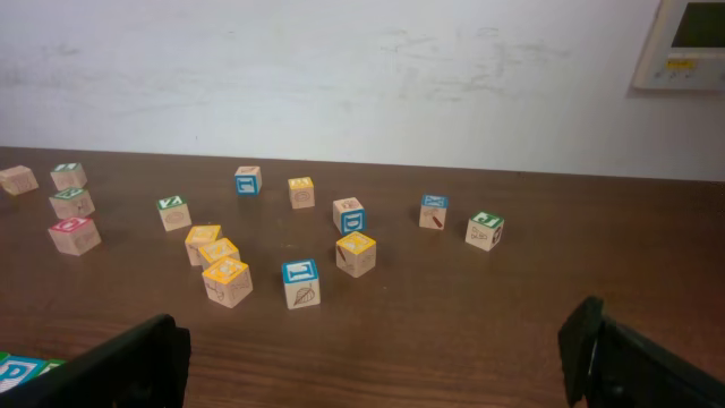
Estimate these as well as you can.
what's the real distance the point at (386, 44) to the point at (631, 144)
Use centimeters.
About 41 cm
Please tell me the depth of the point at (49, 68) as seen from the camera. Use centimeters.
About 61 cm
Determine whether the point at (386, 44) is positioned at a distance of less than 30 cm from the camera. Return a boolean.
False
